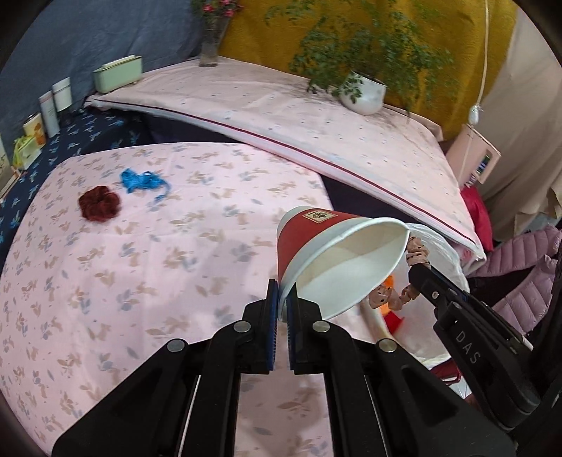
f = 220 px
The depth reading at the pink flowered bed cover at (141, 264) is 0.23m.
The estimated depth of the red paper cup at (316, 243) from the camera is 0.11m.
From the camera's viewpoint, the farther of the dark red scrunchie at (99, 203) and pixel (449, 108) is pixel (449, 108).
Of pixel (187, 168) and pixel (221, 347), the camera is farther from pixel (187, 168).
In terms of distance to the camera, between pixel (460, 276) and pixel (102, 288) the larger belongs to pixel (460, 276).
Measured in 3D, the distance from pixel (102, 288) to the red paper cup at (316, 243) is 0.27m.
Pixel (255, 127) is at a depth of 0.42m.
